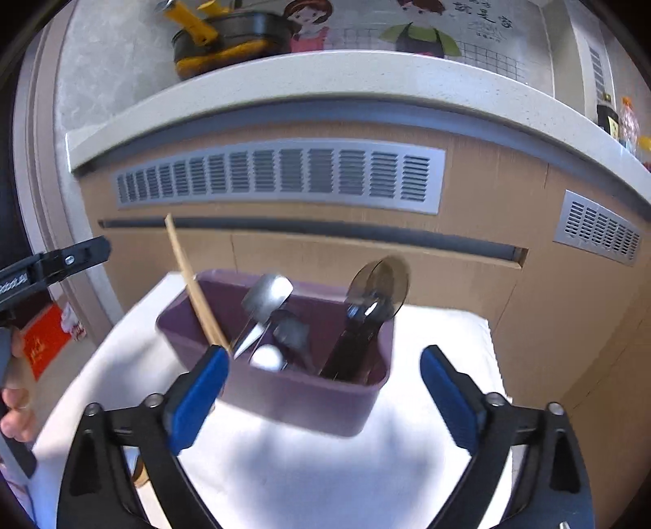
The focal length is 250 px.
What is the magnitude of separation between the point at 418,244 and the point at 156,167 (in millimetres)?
415

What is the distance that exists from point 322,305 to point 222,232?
235 mm

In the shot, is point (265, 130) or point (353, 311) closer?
point (353, 311)

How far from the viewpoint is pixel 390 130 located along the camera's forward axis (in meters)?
0.233

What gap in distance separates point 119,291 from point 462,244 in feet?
2.593

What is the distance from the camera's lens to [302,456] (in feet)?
0.564

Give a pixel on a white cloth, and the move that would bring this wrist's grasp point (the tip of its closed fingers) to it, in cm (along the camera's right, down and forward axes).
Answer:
[284,479], offset (-3.3, 12.9, 2.3)

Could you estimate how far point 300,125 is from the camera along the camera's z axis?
250 millimetres

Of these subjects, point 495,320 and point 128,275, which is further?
point 128,275

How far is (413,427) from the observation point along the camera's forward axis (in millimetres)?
188

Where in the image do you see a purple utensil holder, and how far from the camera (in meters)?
(309,402), 0.153 meters

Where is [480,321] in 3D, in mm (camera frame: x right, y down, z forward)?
(223, 64, 302)

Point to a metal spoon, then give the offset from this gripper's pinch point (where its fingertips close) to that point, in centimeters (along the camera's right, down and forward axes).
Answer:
[268, 299], offset (-4.6, -1.8, 7.3)

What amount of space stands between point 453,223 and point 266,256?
25.8cm

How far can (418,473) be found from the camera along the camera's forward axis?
0.149 meters

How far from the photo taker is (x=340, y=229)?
316 mm

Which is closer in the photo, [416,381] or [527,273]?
[416,381]

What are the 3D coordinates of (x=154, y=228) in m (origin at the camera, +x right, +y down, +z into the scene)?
(-0.316, -0.089, 0.387)

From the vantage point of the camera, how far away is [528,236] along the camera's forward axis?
0.807ft

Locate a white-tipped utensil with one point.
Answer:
(267,358)

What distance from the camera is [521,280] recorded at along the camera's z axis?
0.278 metres

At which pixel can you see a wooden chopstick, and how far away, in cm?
(191, 280), 20.1 cm

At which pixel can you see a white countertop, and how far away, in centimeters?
(325, 73), 19.4 centimeters
